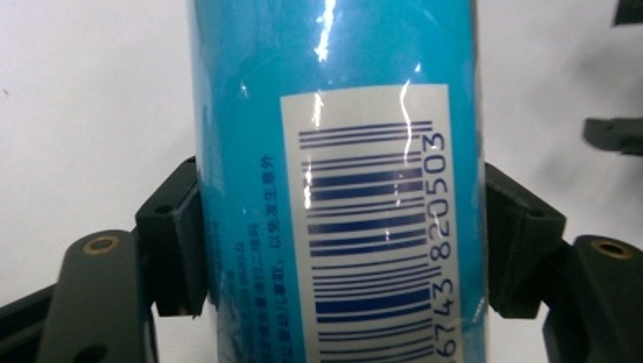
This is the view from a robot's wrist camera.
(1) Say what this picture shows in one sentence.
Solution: The picture shows a close-up of a blue cylindrical container with a barcode between the black fingers of a gripper, against a pale background.
(2) Next: point (411, 142) or point (168, 79), which is closer to the camera?
Solution: Point (411, 142).
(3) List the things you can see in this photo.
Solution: A blue cylindrical container with a white barcode label, black gripper fingers, a pale surface and some dark shapes at the right edge.
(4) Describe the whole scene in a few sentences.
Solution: A shiny blue container stands out in the middle of the view, with a white barcode panel and small dark Chinese text printed on it. Black gripper fingers with brass-coloured fittings are on its left and right sides. Behind it is a plain whitish surface, with a few dark shapes at the right edge.
(5) Find the depth of the barcode label at (369, 235). Answer in centimetres.
Solution: 6.1 centimetres.
(6) From the camera, how far is the tube at (242, 153)? Answer in centimetres.
Solution: 6.4 centimetres.
